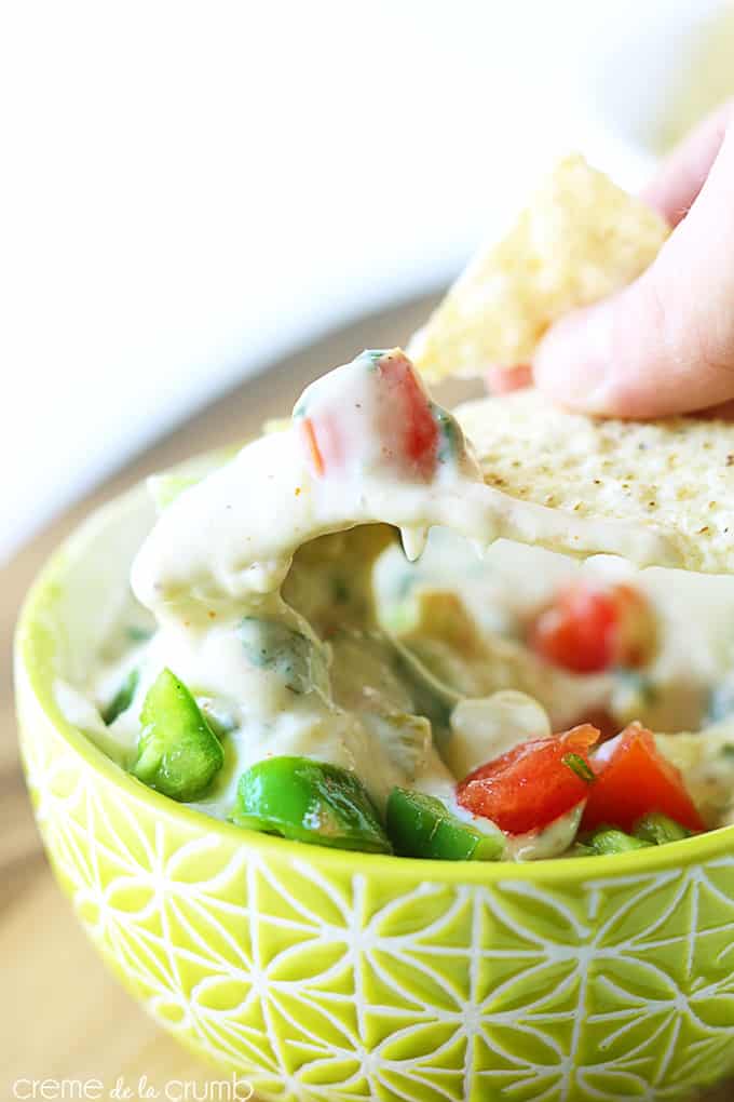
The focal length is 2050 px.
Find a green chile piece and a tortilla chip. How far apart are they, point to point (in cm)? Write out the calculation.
Green chile piece: pixel (309, 805), depth ≈ 24.3 cm
Tortilla chip: pixel (541, 272), depth ≈ 29.8 cm
Offset in the image plane ≈ 7.7 cm
Depth offset = 29.8 − 24.3 = 5.5 cm
Total distance = √(offset in the image plane² + depth offset²) = √(7.7² + 5.5²) = 9.5 cm
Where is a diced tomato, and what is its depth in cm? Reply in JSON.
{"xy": [531, 781], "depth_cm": 25.8}
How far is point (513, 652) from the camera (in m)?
0.312
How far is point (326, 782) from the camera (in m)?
0.249
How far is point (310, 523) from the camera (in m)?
0.244
